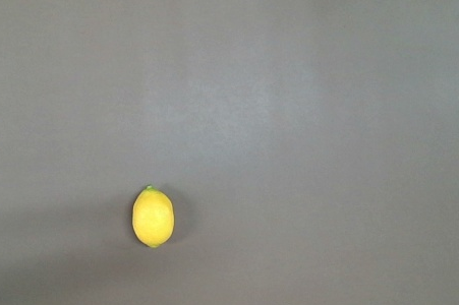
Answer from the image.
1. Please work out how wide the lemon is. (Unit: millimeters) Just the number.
60
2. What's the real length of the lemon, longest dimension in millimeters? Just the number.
90
